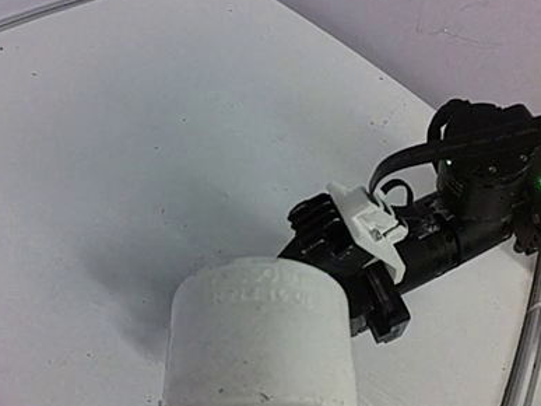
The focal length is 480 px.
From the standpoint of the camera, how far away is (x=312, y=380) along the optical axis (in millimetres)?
75

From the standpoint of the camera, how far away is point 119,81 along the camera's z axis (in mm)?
511

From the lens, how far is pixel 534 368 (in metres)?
0.445

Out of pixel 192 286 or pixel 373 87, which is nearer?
pixel 192 286

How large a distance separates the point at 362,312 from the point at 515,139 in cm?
14.1

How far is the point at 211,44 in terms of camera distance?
621 millimetres

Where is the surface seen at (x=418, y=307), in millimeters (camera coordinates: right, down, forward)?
(148, 104, 454)

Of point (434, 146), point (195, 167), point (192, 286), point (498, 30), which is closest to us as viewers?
point (192, 286)

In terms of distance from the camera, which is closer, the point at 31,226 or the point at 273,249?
the point at 31,226

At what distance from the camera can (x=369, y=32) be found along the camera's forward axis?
75.9 cm

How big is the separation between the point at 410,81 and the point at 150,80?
1.463 feet

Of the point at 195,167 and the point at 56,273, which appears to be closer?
the point at 56,273

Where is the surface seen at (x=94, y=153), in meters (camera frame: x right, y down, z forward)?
(-0.169, -0.047, 0.434)

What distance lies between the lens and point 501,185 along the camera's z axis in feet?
0.865

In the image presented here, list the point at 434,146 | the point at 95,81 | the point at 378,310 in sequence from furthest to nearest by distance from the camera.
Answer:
the point at 95,81 > the point at 378,310 > the point at 434,146

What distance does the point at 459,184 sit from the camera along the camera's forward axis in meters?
0.273

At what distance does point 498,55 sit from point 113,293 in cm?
63.8

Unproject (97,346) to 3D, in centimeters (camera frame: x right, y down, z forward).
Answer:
(-12.6, 10.5, 32.2)

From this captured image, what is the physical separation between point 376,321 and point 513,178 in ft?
0.405

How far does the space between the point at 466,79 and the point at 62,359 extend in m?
0.688

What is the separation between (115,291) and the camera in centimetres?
35.5

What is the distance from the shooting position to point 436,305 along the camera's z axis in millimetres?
463

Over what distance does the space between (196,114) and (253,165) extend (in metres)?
0.091
